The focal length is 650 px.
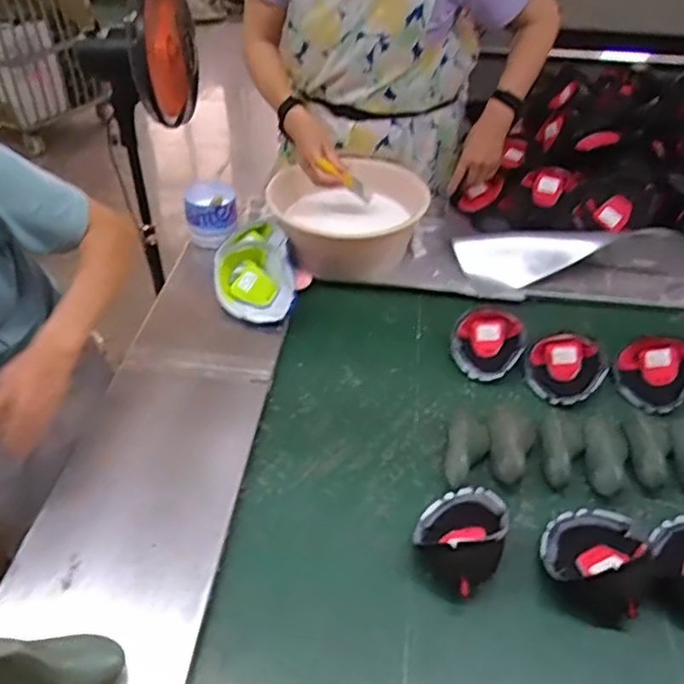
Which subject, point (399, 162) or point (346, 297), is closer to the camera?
point (346, 297)

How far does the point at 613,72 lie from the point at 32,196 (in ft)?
4.20

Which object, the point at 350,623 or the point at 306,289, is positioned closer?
the point at 350,623

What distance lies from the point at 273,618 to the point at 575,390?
591mm

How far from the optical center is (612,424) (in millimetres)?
1000

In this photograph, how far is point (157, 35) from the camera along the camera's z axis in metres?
1.38

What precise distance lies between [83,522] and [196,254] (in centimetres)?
62.6

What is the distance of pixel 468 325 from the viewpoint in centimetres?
113.5

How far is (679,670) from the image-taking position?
72.1cm

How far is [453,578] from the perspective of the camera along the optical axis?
2.562 feet

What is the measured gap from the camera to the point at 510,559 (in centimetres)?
81.6

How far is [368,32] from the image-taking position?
1.12 meters

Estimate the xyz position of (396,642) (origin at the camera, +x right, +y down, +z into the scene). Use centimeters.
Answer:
(6.2, 34.5, 74.1)

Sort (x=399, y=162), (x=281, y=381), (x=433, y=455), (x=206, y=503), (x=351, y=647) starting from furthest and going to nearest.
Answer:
(x=399, y=162)
(x=281, y=381)
(x=433, y=455)
(x=206, y=503)
(x=351, y=647)

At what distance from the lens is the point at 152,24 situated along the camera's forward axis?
4.422 feet

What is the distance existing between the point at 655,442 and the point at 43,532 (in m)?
0.85

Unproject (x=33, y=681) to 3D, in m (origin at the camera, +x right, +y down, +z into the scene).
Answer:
(-0.304, 0.334, 0.637)

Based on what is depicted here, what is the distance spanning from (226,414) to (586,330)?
2.305 ft

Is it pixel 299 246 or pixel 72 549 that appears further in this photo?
pixel 299 246

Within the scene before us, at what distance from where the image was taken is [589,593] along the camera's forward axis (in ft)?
2.56

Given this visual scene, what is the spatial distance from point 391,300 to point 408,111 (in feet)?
1.22

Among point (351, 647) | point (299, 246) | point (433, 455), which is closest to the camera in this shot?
point (351, 647)

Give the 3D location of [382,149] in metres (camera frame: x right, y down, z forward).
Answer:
(0.082, -0.389, 1.305)
